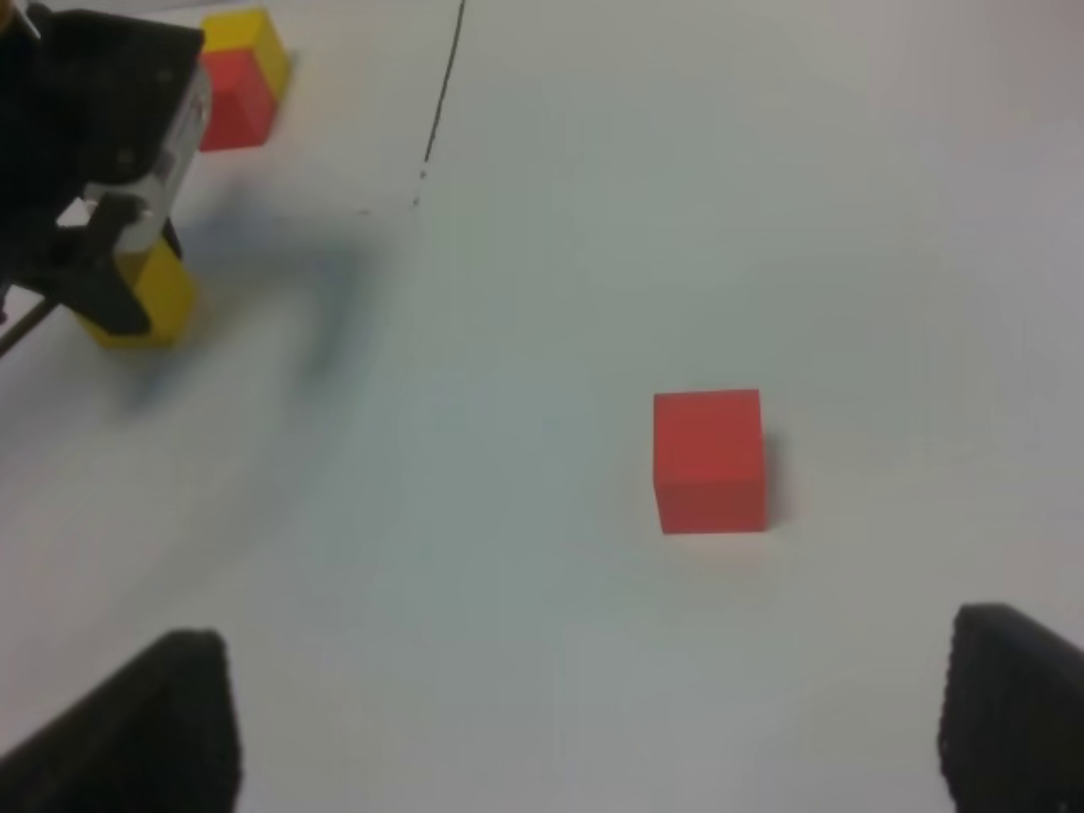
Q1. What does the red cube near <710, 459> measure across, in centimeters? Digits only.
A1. 4.0

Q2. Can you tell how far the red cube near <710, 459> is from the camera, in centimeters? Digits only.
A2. 37.3

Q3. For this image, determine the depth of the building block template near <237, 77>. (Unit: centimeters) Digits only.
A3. 56.4

